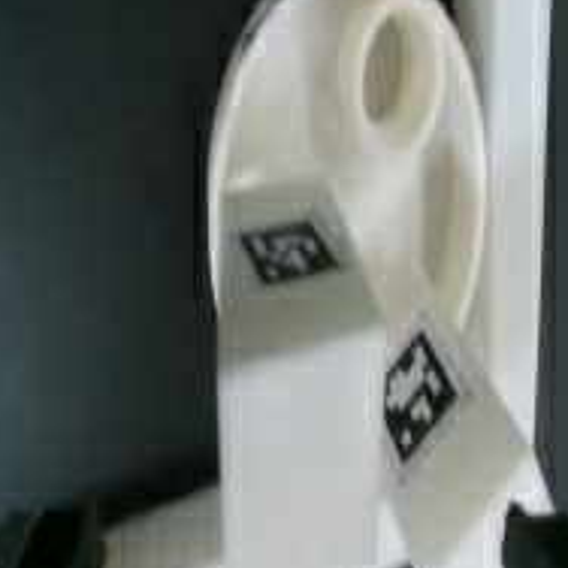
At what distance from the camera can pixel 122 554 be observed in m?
0.205

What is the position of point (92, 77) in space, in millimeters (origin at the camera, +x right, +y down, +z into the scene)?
(-71, -43, 177)

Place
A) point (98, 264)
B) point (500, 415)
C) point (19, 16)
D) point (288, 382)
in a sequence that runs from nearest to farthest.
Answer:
1. point (288, 382)
2. point (500, 415)
3. point (19, 16)
4. point (98, 264)

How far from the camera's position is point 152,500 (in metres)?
0.217

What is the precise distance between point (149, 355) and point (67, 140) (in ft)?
0.191

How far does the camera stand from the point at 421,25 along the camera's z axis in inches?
6.46

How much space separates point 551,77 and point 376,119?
0.255 ft

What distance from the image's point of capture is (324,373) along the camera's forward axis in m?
0.093

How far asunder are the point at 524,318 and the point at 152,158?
0.149 metres

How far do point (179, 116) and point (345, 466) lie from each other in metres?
0.116

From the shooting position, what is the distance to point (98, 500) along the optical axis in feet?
0.697

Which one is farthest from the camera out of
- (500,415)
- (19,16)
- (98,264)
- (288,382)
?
(98,264)

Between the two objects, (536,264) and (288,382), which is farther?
(536,264)

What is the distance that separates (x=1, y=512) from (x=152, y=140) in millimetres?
116

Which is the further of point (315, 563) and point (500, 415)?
point (500, 415)

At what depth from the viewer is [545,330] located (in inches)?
9.02

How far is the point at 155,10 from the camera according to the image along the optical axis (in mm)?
175

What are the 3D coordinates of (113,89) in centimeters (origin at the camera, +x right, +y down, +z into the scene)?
(-6.4, -4.1, 17.9)

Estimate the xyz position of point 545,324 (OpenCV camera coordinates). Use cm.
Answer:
(12.3, 1.1, 22.9)

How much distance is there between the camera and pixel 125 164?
0.607 ft

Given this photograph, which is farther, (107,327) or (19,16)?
(107,327)

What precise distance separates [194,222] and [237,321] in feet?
0.332

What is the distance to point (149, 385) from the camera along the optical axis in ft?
0.674
